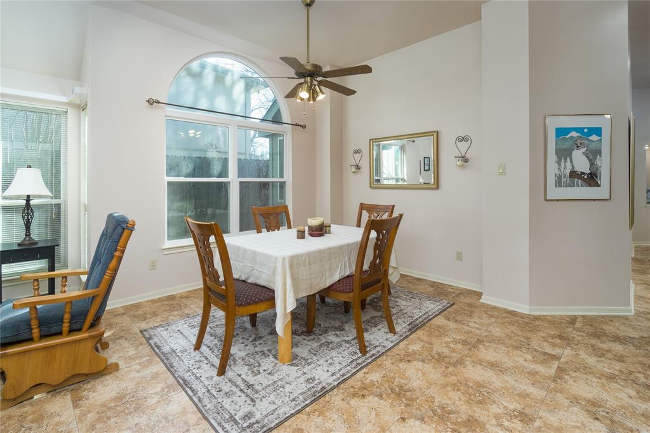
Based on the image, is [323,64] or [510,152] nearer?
[510,152]

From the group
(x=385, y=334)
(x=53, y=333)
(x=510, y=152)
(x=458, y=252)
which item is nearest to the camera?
(x=53, y=333)

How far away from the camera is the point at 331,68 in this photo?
4.83m

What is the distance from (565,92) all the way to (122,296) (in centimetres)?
478

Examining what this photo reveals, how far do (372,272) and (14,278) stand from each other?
360 cm

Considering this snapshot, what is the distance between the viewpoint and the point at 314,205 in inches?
199

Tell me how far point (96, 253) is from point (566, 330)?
12.4ft

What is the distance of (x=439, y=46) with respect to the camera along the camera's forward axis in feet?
12.6

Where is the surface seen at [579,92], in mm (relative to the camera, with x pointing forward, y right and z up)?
(2891, 2355, 1147)

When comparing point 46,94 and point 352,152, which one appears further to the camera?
point 352,152

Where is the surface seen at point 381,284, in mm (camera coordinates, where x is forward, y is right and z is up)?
(2518, 452, -549)

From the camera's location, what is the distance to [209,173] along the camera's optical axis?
3959 mm

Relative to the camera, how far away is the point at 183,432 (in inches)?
60.9

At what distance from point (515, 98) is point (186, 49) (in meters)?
3.58

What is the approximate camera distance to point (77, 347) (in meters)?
1.88

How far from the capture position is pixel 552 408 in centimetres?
171

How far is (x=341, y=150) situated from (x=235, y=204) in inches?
74.2

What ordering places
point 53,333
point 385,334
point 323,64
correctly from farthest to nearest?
point 323,64
point 385,334
point 53,333

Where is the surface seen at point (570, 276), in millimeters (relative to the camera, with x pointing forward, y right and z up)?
(2975, 2339, -570)

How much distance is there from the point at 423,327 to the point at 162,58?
12.6ft

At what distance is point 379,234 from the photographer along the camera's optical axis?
2312 mm

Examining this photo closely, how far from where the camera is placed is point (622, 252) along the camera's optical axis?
2877 millimetres

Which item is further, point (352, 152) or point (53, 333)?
point (352, 152)
